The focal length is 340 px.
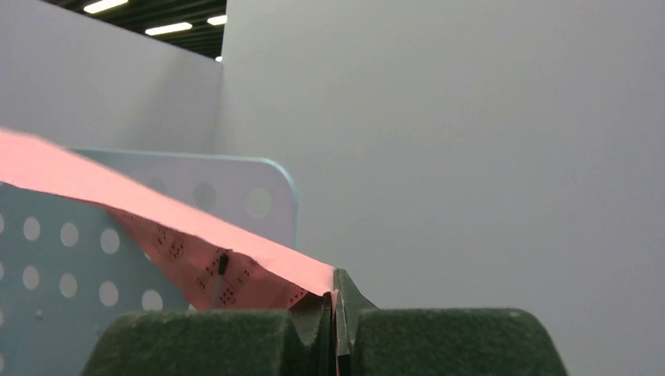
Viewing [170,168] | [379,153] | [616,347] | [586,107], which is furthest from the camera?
[379,153]

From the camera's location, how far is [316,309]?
0.09 metres

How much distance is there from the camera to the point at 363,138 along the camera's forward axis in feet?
2.04

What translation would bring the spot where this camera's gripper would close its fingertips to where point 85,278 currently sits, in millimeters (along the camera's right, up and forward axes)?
(-204, -34, 128)

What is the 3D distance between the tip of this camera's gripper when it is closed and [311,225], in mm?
527

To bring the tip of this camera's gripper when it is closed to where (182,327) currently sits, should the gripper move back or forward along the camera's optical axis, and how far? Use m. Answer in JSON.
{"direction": "back", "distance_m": 0.113}

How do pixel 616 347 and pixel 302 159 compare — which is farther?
pixel 302 159

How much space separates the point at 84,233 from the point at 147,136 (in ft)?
1.92

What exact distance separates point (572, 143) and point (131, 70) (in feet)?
2.74

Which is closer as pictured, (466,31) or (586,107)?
(586,107)

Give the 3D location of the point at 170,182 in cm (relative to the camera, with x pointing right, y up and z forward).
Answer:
(-12.1, 0.7, 24.5)

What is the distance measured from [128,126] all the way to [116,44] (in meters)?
0.17

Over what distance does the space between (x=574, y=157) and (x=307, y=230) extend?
17.90 inches

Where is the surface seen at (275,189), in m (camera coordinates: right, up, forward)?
(-0.041, 0.002, 0.221)

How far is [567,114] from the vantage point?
0.46 m

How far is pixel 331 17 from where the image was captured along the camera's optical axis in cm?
68.1

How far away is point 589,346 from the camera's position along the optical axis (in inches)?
16.30

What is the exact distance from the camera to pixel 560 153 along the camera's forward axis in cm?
45.3

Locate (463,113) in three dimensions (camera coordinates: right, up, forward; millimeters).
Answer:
(196, 123, 531)

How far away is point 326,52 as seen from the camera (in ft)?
2.24

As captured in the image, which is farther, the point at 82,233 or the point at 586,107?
the point at 586,107

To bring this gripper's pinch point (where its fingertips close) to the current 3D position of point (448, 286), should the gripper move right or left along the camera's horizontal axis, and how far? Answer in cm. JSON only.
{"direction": "right", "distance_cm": 16.9}

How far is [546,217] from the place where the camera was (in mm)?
452

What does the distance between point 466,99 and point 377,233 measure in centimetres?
26.0

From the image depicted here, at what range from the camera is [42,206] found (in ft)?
0.93

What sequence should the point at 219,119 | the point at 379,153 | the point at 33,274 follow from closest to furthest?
the point at 33,274
the point at 379,153
the point at 219,119

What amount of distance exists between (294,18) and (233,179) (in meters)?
0.62
